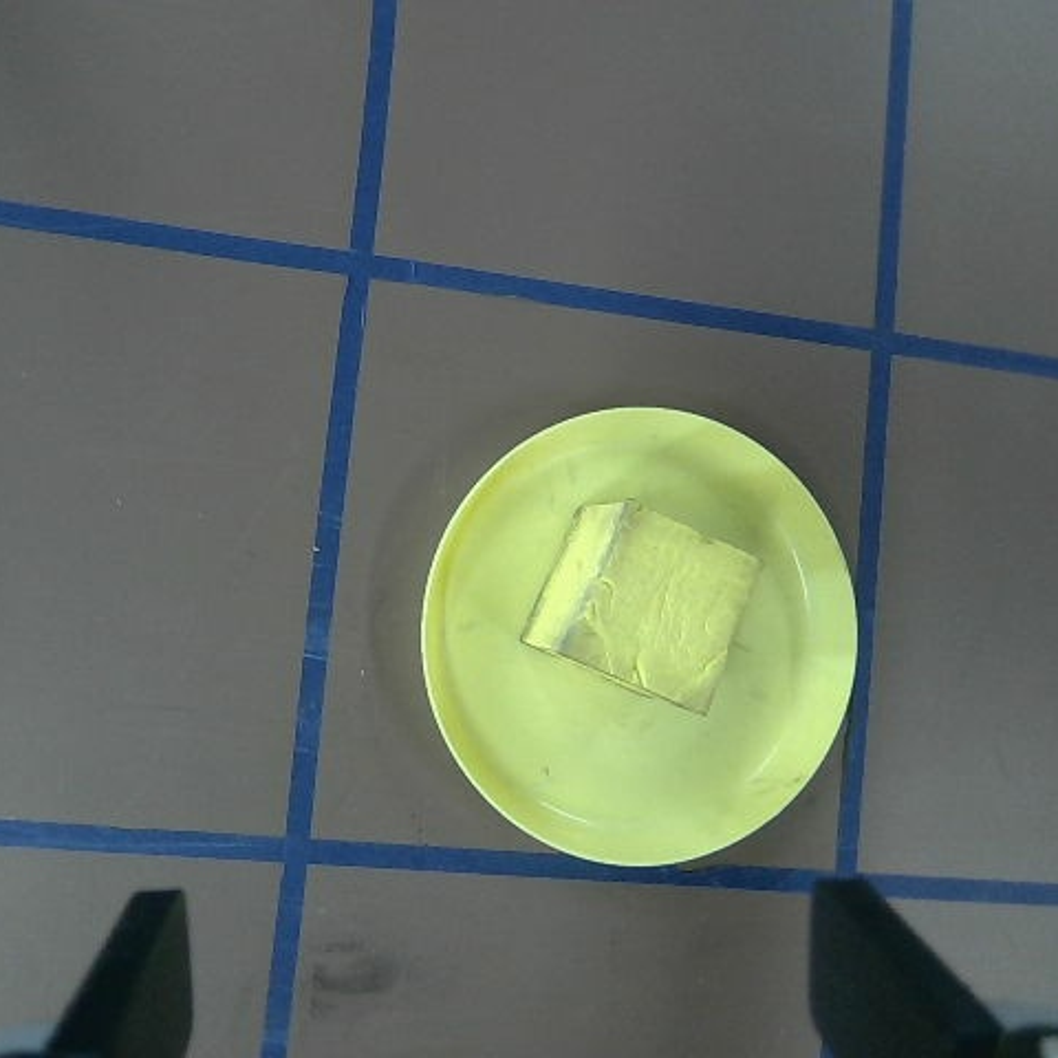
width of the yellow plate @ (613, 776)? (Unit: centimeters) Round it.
~18 cm.

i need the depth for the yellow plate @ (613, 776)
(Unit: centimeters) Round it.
~42 cm.

